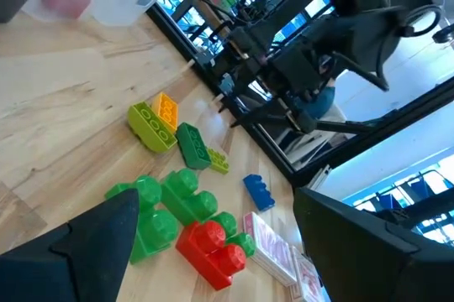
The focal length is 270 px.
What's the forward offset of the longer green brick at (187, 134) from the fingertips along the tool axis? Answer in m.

0.263 m.

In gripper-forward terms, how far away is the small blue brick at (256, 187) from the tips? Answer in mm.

330 mm.

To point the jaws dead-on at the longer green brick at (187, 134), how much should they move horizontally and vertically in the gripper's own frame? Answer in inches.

Left: 0.9 in / down: 1.9 in.

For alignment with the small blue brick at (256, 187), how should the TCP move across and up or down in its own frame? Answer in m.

Right: 0.095 m / down: 0.162 m.

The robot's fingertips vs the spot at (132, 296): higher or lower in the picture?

Higher.

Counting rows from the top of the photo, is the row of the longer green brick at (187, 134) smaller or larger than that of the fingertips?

Smaller.

